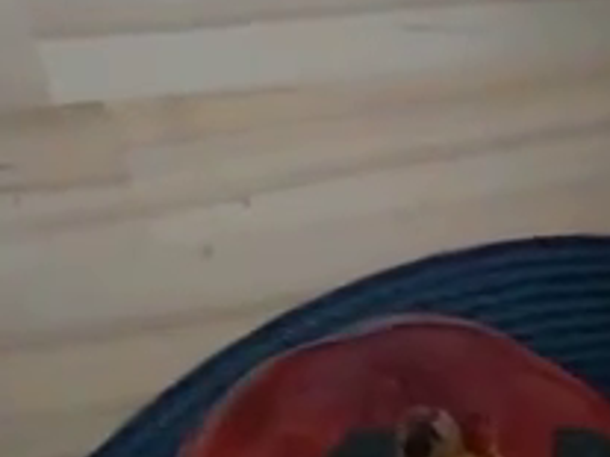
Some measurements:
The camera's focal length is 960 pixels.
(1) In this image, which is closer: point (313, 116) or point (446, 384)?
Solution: point (446, 384)
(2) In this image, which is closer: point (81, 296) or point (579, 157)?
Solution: point (81, 296)
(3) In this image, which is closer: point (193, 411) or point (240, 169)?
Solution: point (193, 411)
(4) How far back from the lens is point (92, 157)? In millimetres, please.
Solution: 243 mm
